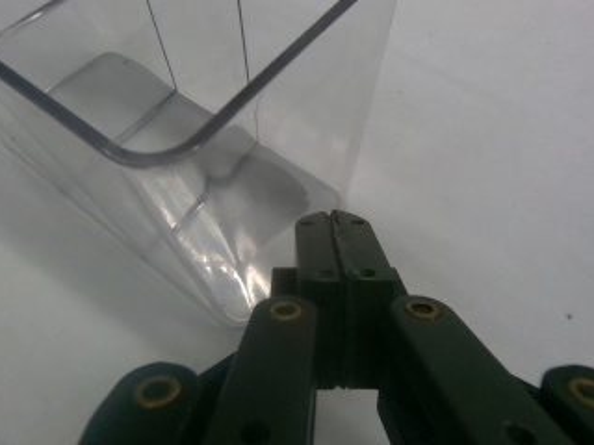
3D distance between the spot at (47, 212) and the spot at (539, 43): 21.6 cm
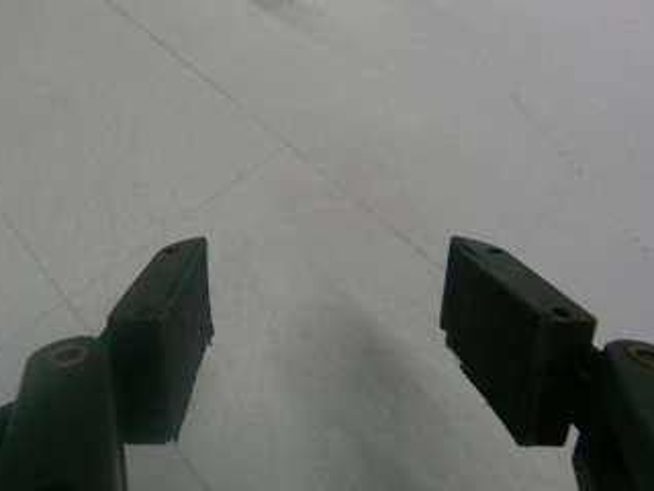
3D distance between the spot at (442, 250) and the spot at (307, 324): 5.3 cm
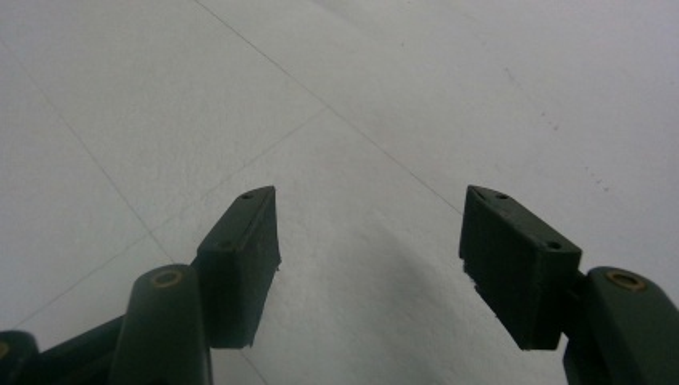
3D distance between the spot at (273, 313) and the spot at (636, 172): 17.1 cm
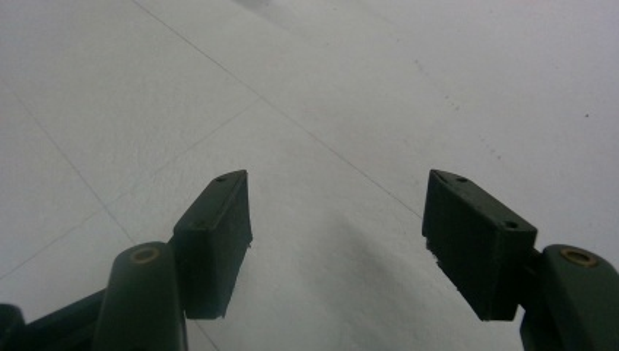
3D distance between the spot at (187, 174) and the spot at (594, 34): 28.2 cm
